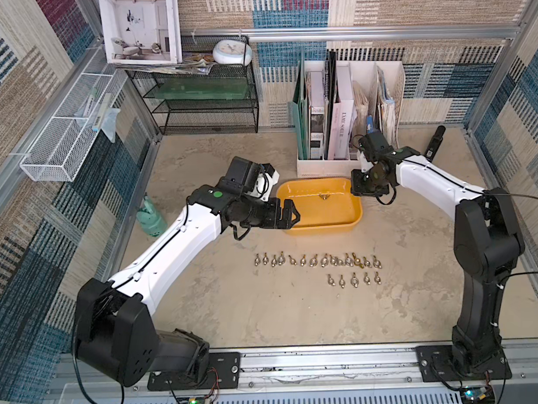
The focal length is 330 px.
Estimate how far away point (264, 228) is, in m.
0.726
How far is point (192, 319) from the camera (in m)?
0.825
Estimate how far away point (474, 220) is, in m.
0.519
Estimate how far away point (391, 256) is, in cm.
92.4
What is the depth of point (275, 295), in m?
0.860
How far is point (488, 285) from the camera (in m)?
0.557
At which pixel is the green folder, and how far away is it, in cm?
(300, 103), 86.4 cm
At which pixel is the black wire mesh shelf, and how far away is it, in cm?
(223, 99), 94.7 cm
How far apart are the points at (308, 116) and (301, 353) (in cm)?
60.5
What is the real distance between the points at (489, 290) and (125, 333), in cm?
56.1
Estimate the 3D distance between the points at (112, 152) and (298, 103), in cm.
59.3
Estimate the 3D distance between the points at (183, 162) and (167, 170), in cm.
5.9
